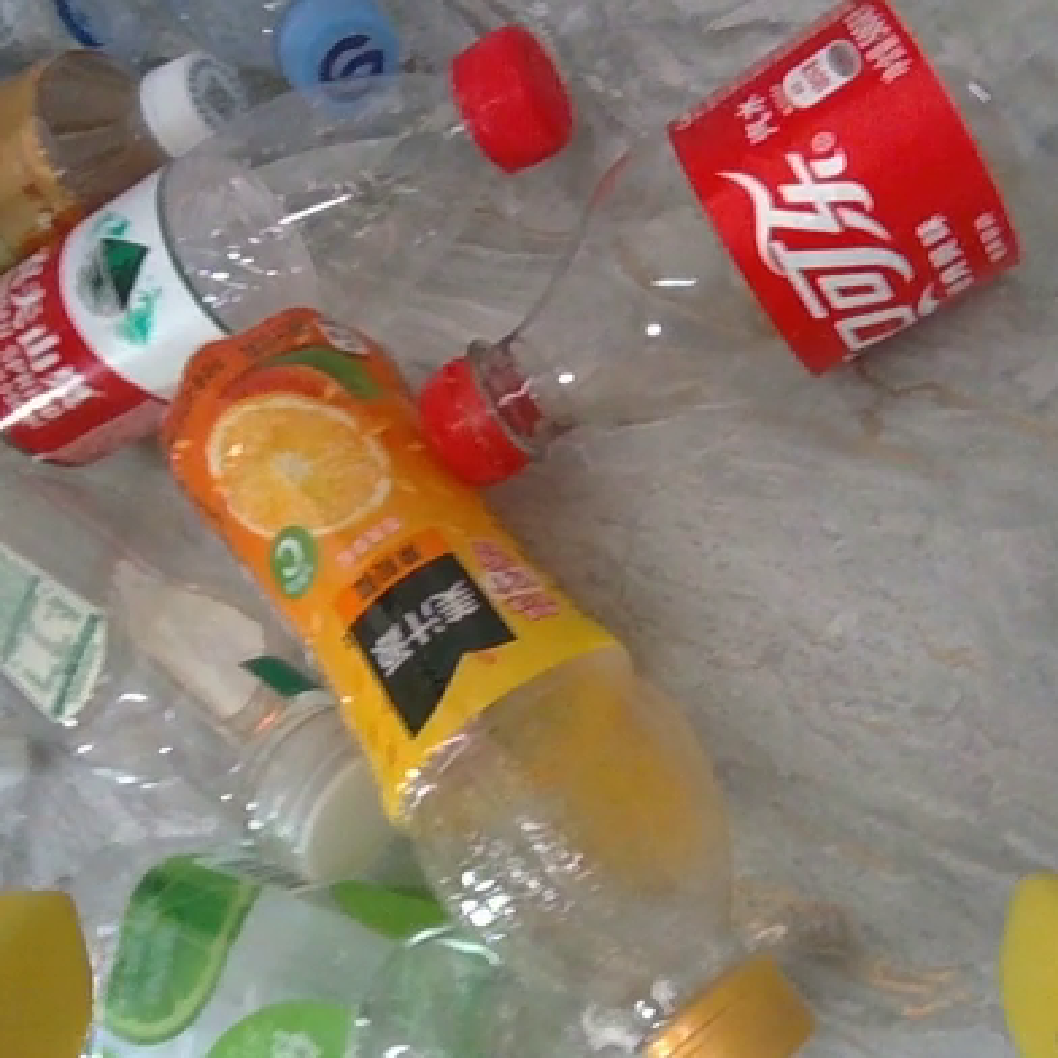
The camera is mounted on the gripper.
straight-line distance the orange-label bottle at 425,614 to the yellow cap at 748,1021:
99 mm
the red wrap label at 838,176 width across:
44 mm
the orange-label bottle at 425,614 or the yellow cap in front:
The yellow cap
